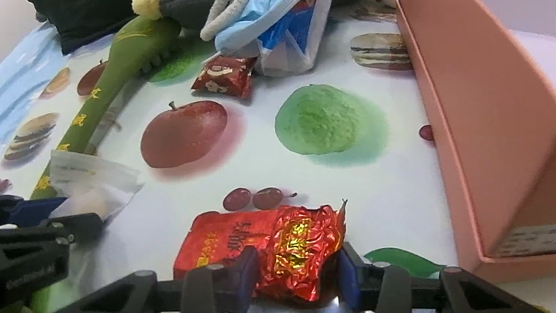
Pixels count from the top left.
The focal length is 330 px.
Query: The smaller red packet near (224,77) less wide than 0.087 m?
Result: Yes
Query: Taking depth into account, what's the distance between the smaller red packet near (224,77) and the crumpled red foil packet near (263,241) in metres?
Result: 0.194
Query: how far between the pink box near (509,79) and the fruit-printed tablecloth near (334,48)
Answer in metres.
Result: 0.257
